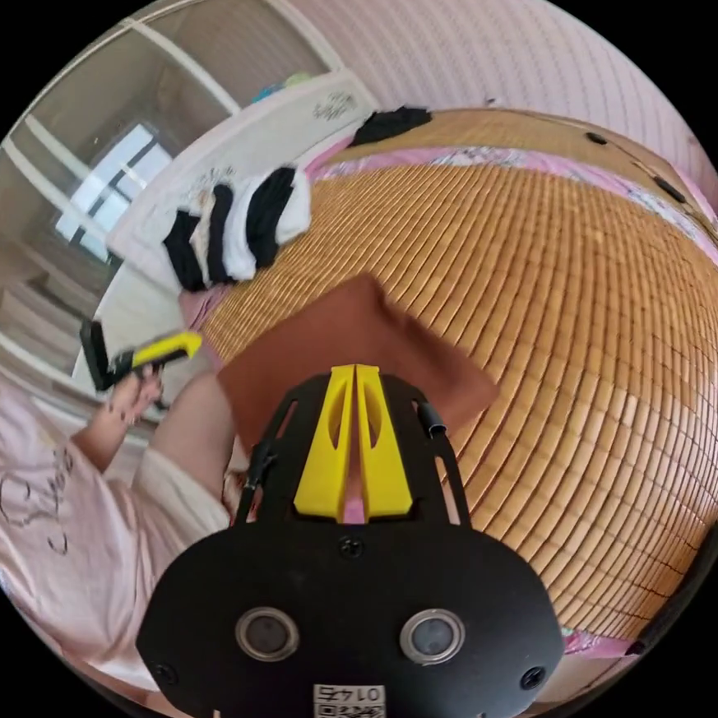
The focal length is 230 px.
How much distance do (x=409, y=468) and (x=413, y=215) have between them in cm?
58.4

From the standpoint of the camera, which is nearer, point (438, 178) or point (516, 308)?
point (516, 308)

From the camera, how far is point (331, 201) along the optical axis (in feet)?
2.351

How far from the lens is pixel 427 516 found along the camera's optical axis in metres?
0.053

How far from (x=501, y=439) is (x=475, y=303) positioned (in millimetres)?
205

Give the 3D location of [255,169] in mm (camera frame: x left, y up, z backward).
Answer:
(555, 1046, -939)

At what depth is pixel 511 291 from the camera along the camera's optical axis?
1.022ft

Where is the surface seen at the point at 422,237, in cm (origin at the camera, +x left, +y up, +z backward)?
(-13.6, 25.9, -44.6)

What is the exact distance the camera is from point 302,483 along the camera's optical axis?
6.2cm

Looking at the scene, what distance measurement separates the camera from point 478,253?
37.0cm

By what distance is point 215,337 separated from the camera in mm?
627

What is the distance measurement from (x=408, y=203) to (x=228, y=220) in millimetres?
526

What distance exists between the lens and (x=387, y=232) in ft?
1.630

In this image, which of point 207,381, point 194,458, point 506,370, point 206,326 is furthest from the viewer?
point 206,326

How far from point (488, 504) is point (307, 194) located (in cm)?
90.5

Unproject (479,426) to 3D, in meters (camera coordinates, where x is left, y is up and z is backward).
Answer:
(-0.150, -0.082, -0.256)

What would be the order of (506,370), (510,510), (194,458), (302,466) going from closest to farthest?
(302,466) → (510,510) → (506,370) → (194,458)

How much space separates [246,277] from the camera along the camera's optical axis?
0.615m

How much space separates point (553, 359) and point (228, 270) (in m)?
0.784

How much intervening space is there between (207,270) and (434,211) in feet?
2.273

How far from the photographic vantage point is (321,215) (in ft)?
2.246

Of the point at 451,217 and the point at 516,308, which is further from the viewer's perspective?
the point at 451,217

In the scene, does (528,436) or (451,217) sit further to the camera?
(451,217)
